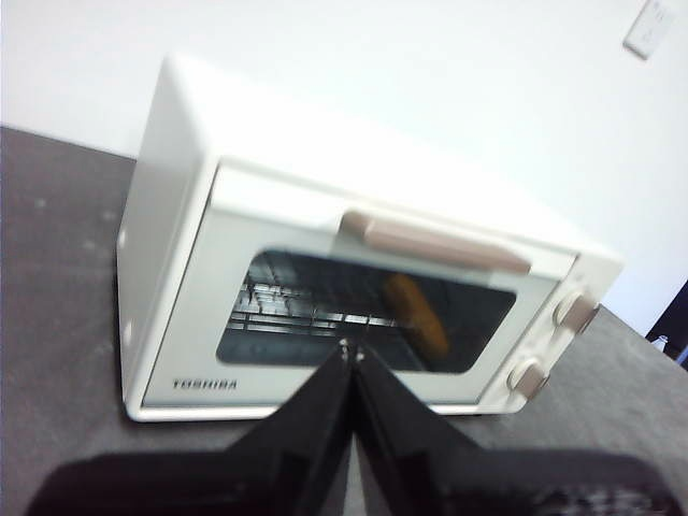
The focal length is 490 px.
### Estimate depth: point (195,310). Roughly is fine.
approximately 28 cm

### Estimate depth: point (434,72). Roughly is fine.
approximately 80 cm

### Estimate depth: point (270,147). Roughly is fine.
approximately 26 cm

